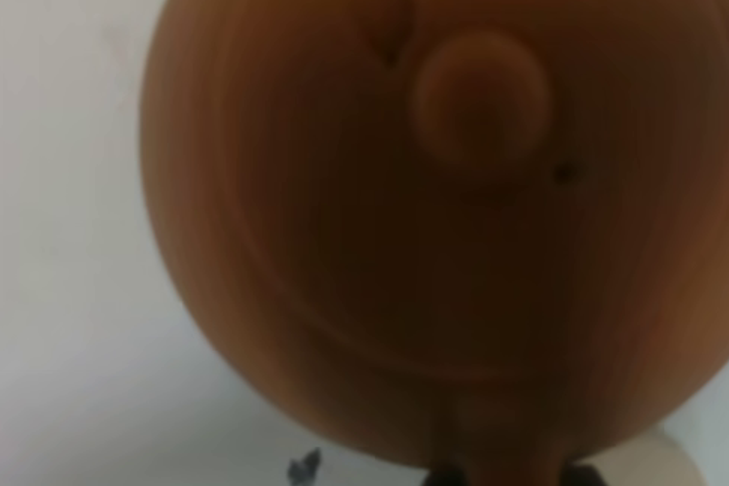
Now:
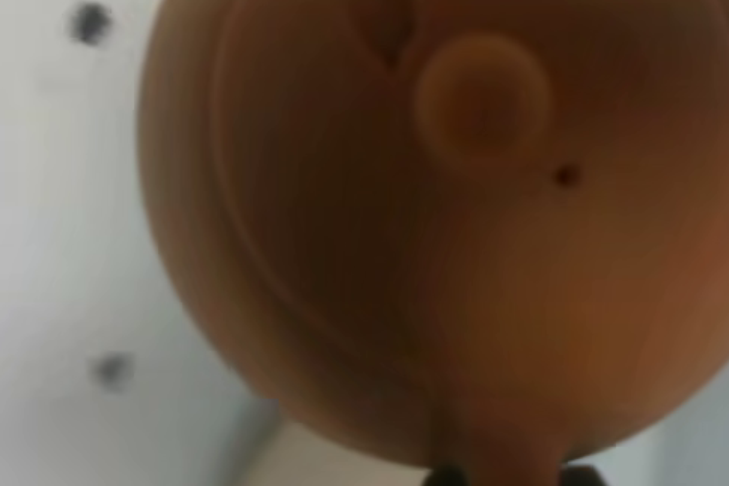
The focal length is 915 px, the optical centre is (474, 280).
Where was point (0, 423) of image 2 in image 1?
out of view
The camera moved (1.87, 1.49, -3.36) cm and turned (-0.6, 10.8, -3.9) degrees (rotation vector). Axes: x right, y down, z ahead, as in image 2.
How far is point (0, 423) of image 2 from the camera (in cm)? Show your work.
In image 1: out of view, so can't triangulate
Depth by eye ~ 22.7 cm
